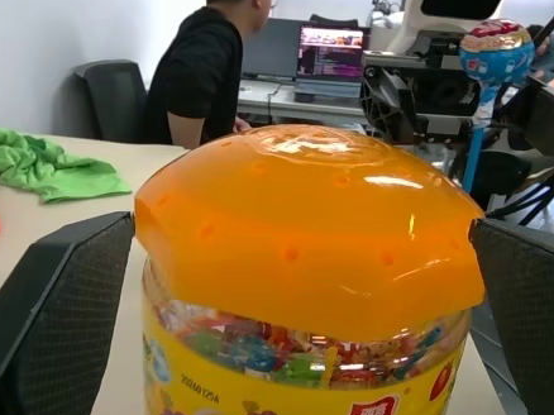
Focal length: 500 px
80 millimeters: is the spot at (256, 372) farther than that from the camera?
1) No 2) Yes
2
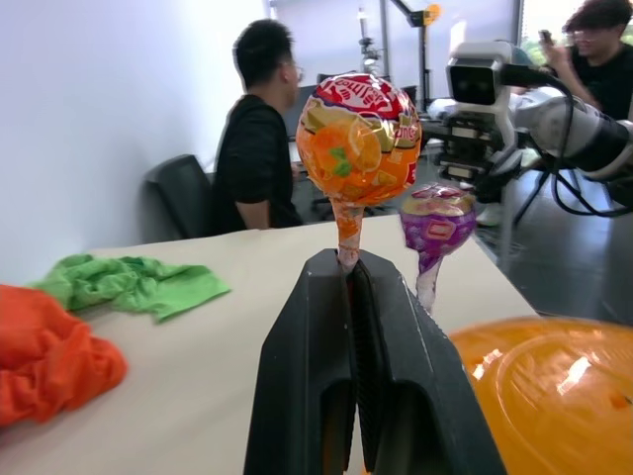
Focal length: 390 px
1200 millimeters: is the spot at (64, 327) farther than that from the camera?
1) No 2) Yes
1
